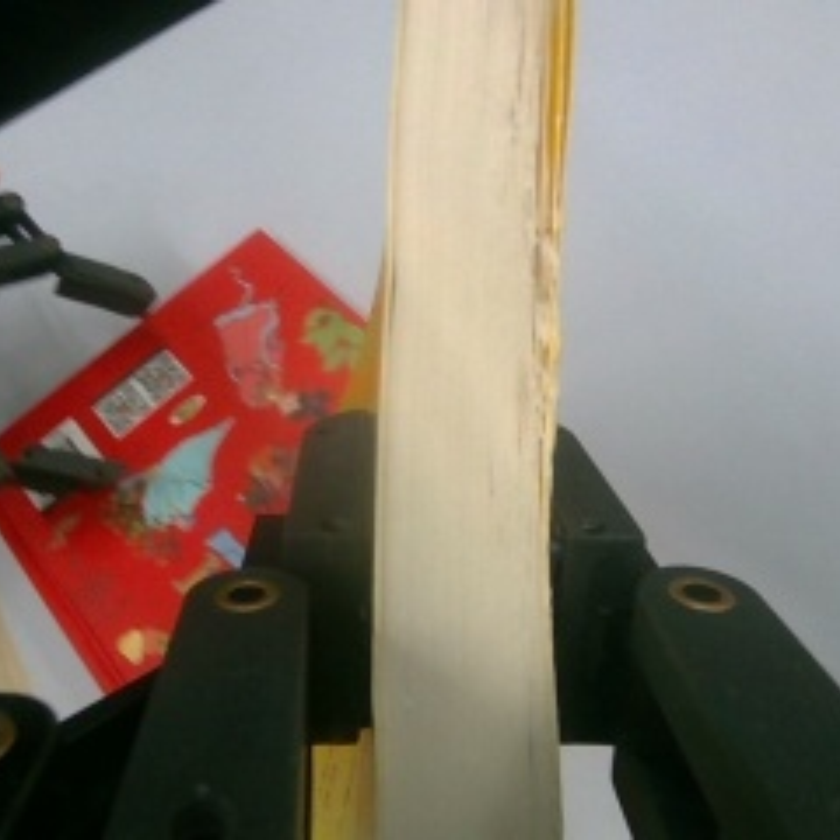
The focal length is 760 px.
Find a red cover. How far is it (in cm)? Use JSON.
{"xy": [190, 404], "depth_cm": 32.7}
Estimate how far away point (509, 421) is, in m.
0.075
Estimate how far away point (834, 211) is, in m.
0.325
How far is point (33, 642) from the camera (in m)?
0.306
